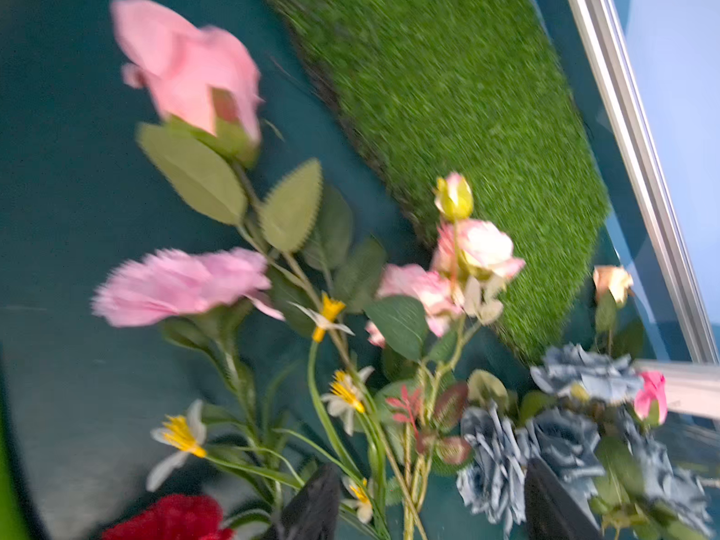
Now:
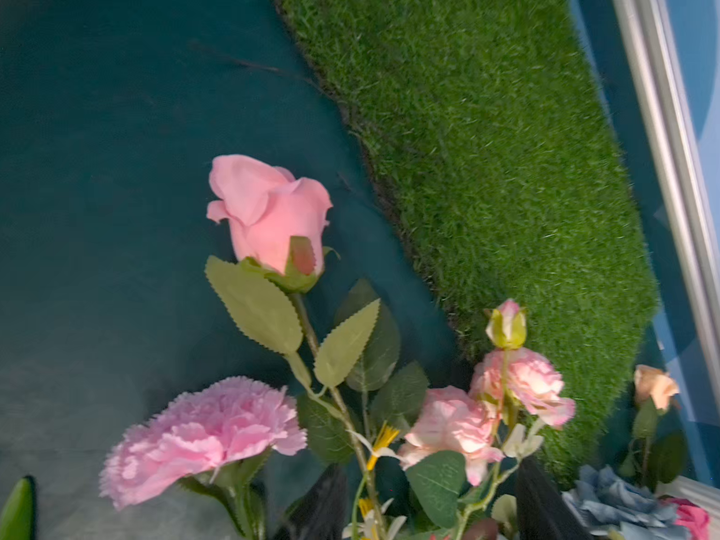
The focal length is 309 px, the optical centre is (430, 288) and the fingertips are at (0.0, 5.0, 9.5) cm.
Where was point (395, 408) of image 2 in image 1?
[356, 280]
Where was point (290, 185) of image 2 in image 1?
[199, 33]
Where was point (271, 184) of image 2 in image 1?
[177, 28]
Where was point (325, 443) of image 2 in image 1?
[297, 312]
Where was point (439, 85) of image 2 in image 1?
out of view
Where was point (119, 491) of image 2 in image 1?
[113, 310]
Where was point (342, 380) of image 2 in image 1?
[297, 249]
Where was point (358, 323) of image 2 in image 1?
[301, 187]
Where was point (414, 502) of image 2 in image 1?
[387, 368]
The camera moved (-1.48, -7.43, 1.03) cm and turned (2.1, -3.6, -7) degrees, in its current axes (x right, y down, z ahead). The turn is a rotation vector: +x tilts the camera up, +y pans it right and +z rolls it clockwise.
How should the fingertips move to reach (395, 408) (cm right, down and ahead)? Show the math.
Same point in image 1: (356, 280)
Lens distortion: small
With the camera's turn undone = (356, 280) rotated by (-2.1, 3.6, 7) degrees = (377, 284)
Shift in y = 284 - 408 = -124 px
Pixels from centre = 284 - 288 = -4 px
Depth = (focal length * move down - pixels from centre * move ahead) / shift = (309 * (-7.43) - (-4) * 1.03) / (-124) = (-2295.87 - (-4.12)) / (-124) = -2291.75 / (-124) = 18.5 cm
Right of the camera ≈ -2.1 cm
Down from the camera ≈ 6.7 cm
From the fingertips = (right, down, depth) - fingertips = (-2.1, 6.7, 18.5) - (0.0, 5.0, 9.5) = (-2.1, 1.7, 9.0) cm
Between the fingers? no
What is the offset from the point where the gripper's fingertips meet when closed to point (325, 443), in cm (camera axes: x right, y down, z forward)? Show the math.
Same point in image 1: (297, 312)
Lens distortion: small
With the camera's turn undone = (297, 312) rotated by (-2.1, 3.6, 7) degrees = (317, 308)
Shift in y = 308 - 443 = -135 px
Pixels from centre = 308 - 288 = 20 px
Depth = (focal length * move down - pixels from centre * move ahead) / shift = (309 * (-7.43) - 20 * 1.03) / (-135) = (-2295.87 - 20.6) / (-135) = -2316.47 / (-135) = 17.2 cm
Right of the camera ≈ -5.9 cm
Down from the camera ≈ 8.0 cm
From the fingertips = (right, down, depth) - fingertips = (-5.9, 8.0, 17.2) - (0.0, 5.0, 9.5) = (-5.9, 3.0, 7.7) cm
Between the fingers? no
